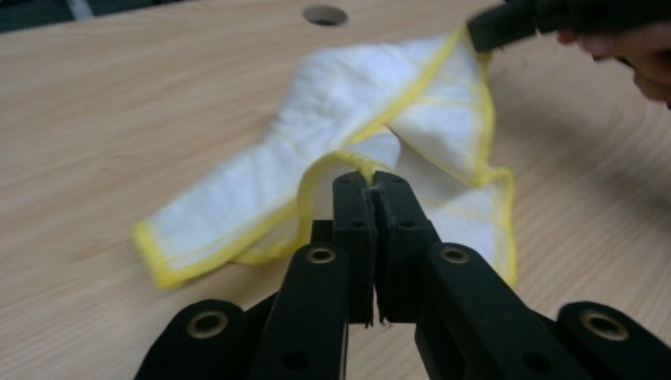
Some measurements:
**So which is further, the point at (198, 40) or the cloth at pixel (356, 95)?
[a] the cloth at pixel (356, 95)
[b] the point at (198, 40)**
b

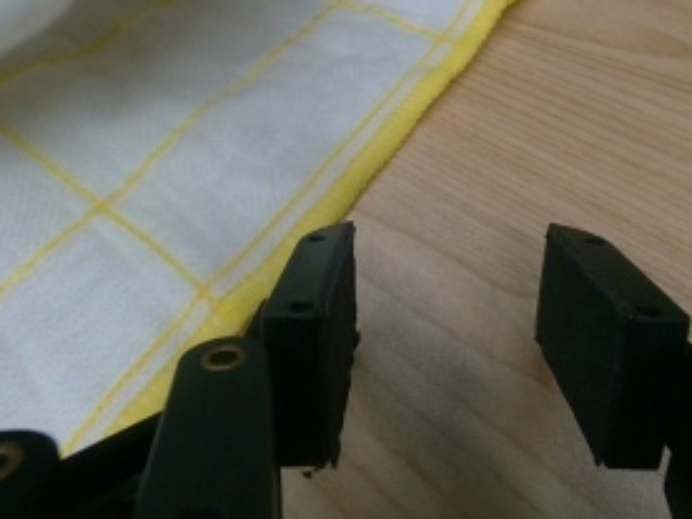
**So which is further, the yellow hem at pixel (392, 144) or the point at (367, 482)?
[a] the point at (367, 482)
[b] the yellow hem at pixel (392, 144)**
b

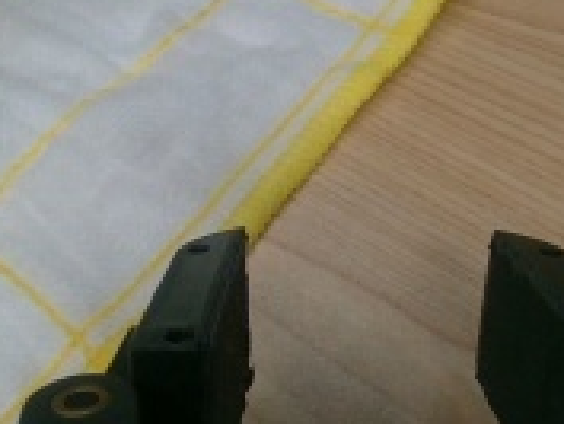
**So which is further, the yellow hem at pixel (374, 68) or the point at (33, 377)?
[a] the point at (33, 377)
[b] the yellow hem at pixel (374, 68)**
b

